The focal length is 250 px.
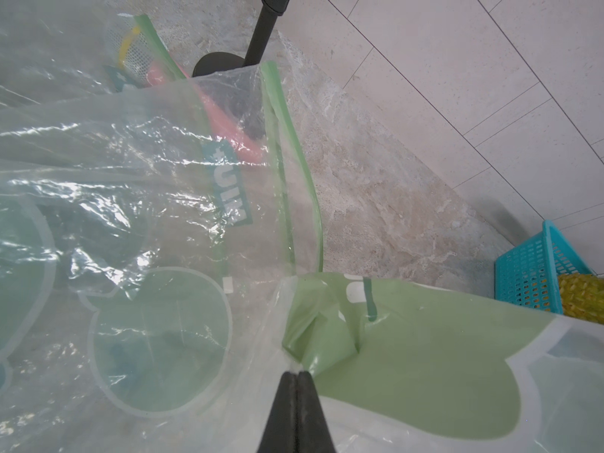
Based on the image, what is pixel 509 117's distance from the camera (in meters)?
0.46

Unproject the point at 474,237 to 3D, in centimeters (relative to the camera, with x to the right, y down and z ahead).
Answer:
(35.6, 2.2, 52.6)

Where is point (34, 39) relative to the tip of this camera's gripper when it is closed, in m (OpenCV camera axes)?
(-0.238, -0.211, 0.136)

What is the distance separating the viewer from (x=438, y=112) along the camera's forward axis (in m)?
0.48

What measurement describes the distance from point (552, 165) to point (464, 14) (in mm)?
321

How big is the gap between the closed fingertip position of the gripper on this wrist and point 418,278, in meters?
0.35

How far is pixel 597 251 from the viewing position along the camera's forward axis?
23.50 inches

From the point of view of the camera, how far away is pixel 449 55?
421 millimetres

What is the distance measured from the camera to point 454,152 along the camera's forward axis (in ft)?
1.74

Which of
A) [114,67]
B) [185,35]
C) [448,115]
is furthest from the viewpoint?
[448,115]

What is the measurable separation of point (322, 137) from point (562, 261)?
1.764ft

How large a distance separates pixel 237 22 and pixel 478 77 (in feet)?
1.29

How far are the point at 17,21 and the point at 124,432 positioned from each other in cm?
33.7

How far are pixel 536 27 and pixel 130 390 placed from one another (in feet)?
2.05

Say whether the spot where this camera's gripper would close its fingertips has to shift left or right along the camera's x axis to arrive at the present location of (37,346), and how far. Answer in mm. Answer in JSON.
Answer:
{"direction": "left", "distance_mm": 169}

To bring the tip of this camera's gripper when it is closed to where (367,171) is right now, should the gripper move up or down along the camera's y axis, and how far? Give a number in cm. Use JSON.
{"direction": "up", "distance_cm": 13.7}

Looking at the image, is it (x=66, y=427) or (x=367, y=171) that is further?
(x=367, y=171)

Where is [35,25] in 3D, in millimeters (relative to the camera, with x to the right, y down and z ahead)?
(-244, -172, 236)

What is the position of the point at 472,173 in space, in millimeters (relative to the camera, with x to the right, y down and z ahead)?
(364, -106, 551)

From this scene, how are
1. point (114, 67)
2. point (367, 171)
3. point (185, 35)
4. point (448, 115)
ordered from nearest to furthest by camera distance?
1. point (114, 67)
2. point (185, 35)
3. point (367, 171)
4. point (448, 115)

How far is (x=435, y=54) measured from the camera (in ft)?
1.40

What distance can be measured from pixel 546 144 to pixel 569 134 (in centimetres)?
3.0

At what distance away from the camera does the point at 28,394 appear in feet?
0.49

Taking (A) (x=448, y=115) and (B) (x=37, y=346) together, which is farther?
(A) (x=448, y=115)

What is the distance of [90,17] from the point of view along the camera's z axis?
0.873 feet

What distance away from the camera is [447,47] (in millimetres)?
415

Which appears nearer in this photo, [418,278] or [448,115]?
[418,278]
